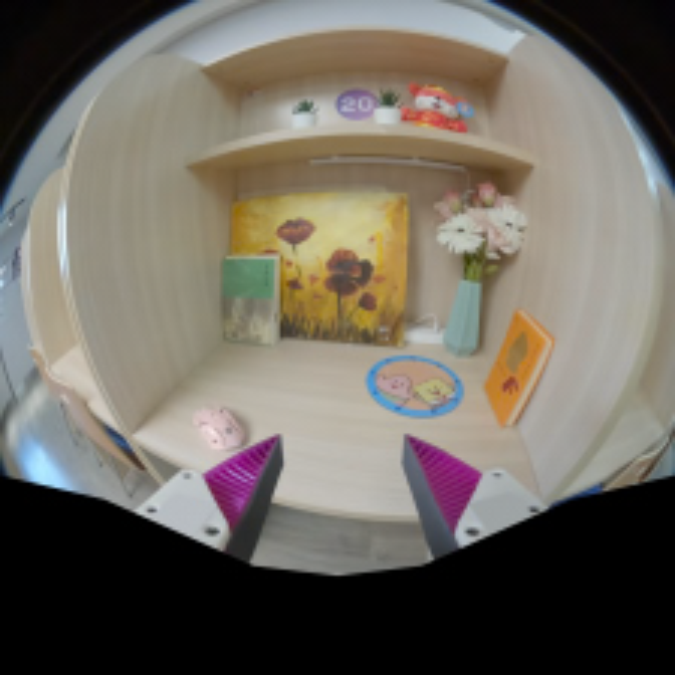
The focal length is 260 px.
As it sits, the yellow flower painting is 37.7 cm tall.
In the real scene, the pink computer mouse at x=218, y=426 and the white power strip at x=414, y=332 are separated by 54.4 cm, point to point.
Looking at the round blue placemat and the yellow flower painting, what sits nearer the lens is the round blue placemat.
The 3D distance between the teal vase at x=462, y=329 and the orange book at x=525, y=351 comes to 22.3 cm.
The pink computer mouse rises 4.3 cm from the work surface.
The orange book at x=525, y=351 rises 18.9 cm from the work surface.
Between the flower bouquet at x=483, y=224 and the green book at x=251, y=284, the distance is 58.2 cm.
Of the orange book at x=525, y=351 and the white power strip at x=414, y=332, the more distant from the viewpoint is the white power strip.
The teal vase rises 18.9 cm from the work surface.
